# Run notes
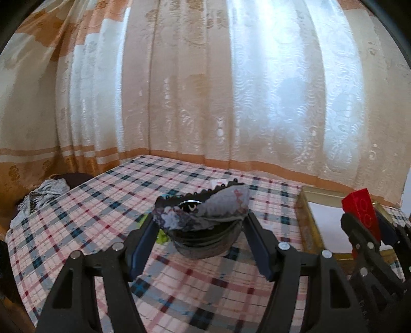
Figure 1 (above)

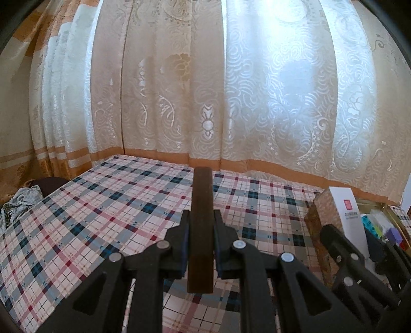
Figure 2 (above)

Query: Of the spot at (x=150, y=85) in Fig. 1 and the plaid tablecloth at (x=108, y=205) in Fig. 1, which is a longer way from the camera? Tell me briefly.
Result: The spot at (x=150, y=85) in Fig. 1 is further.
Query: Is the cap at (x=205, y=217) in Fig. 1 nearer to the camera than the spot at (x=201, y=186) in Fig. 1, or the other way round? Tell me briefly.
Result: It's the cap at (x=205, y=217) in Fig. 1.
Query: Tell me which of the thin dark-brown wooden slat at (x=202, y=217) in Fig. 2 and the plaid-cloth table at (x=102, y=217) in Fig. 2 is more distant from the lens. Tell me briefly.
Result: The plaid-cloth table, it's more distant.
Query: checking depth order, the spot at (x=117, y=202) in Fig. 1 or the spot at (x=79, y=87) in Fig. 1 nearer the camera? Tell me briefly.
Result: the spot at (x=117, y=202) in Fig. 1
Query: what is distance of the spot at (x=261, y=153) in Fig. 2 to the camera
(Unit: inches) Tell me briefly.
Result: Somewhere near 14.7 inches.
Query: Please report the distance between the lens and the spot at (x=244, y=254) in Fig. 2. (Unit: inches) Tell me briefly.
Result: Close to 2.8 inches.
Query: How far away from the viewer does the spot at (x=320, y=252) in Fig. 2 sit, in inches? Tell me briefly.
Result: About 6.2 inches from the camera.
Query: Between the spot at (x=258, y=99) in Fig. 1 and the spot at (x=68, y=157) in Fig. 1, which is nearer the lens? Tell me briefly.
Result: It's the spot at (x=258, y=99) in Fig. 1.
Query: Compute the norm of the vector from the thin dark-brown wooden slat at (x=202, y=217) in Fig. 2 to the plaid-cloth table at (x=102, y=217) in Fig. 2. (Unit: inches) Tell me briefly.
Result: ~8.2 inches
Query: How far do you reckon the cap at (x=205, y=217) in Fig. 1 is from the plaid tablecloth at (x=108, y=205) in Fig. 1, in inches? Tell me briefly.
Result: Straight line: 11.3 inches.
